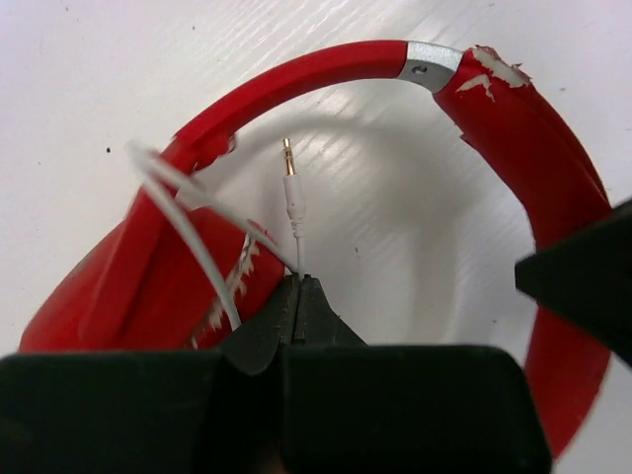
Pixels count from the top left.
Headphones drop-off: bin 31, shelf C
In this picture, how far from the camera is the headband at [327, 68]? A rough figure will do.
0.10 m

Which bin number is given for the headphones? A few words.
Bin 31

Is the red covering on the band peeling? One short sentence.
Yes, the red covering is peeling in places.

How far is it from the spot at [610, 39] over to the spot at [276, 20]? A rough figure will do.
0.15 m

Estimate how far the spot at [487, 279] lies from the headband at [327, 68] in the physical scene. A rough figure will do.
0.13 m

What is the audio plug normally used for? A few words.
Connecting to an audio device

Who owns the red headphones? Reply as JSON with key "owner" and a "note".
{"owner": null, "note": "can't tell from the photo"}

